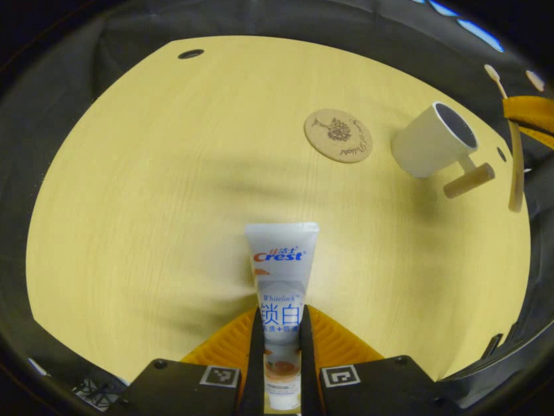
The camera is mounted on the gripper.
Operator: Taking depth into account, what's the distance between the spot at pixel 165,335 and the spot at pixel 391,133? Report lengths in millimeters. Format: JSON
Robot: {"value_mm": 427}
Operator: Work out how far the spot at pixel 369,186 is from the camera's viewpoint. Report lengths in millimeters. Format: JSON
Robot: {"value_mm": 242}
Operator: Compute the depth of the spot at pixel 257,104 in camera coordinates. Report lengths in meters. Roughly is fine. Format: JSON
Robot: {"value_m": 0.26}
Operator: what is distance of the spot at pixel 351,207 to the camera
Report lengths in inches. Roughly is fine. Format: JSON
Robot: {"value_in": 9}
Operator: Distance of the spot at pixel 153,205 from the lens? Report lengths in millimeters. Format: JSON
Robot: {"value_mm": 205}
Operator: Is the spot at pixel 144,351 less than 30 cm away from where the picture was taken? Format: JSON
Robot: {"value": true}
